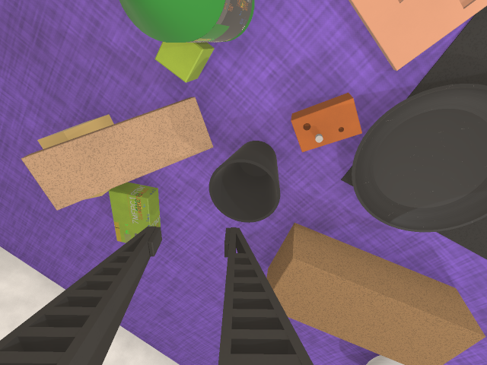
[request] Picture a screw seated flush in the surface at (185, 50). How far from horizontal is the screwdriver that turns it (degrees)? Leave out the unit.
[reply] 90
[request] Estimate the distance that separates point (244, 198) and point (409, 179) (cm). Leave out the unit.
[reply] 19.4
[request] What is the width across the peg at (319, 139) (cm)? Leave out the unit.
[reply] 0.7
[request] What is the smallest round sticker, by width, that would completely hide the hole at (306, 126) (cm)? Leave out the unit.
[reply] 0.8
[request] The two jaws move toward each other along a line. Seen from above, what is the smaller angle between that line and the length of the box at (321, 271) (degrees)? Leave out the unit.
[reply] 18
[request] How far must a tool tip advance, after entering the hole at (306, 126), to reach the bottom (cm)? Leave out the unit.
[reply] 1.5
